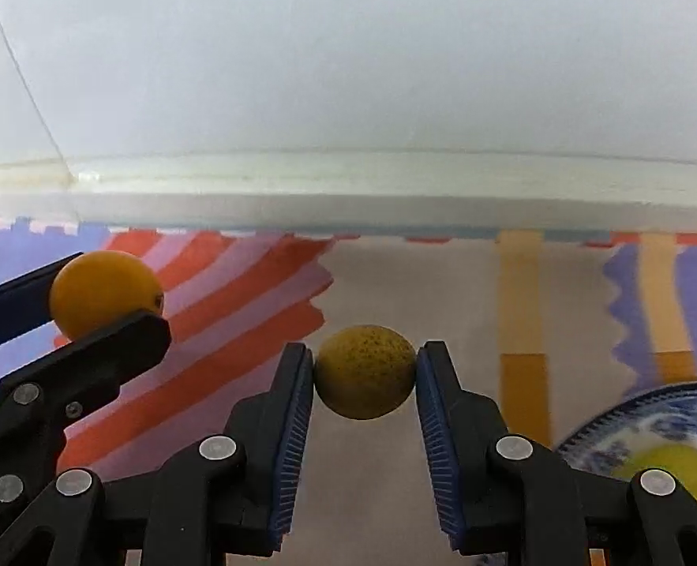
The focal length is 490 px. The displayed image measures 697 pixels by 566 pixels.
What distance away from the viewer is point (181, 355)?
0.268 meters

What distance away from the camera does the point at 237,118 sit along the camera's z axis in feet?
0.862

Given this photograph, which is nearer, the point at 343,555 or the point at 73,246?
the point at 343,555

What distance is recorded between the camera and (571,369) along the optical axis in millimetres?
230

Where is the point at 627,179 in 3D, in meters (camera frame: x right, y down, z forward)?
(0.158, -0.055, 0.240)

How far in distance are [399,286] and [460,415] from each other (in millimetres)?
183

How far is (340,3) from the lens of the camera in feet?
0.650

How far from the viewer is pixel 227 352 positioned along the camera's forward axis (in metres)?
0.266

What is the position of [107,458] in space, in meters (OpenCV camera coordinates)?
(-0.130, 0.098, 0.231)

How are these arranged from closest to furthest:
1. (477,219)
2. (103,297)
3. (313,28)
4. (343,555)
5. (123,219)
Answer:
(103,297) → (343,555) → (313,28) → (477,219) → (123,219)

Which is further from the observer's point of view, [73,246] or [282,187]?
[73,246]

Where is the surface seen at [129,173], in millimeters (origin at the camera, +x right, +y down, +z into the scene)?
(-154, -73, 311)

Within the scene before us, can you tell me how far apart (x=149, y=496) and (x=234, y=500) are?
0.015m

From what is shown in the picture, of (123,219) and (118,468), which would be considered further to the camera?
(123,219)

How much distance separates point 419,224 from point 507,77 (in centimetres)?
10.0

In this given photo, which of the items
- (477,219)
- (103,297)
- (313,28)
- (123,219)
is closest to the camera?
(103,297)

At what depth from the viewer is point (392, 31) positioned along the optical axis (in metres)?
0.206

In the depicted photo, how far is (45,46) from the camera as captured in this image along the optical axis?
0.772 ft

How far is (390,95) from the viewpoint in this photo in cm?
23.5

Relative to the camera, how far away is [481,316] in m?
0.256

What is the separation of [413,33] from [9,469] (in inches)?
8.85

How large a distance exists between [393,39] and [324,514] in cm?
22.2

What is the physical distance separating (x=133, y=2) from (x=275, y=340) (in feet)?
0.661
